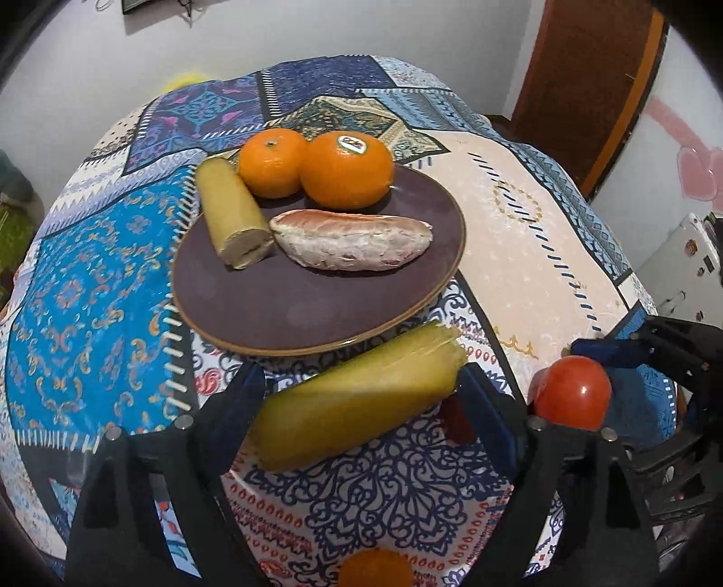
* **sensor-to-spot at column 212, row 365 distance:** 130 millimetres
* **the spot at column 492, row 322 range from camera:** 156 millimetres
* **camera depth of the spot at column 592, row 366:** 107 millimetres
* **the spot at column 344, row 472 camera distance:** 113 millimetres
